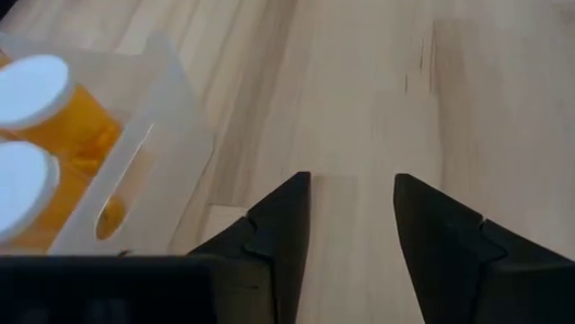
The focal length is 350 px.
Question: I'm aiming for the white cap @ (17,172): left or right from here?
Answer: I'd say left.

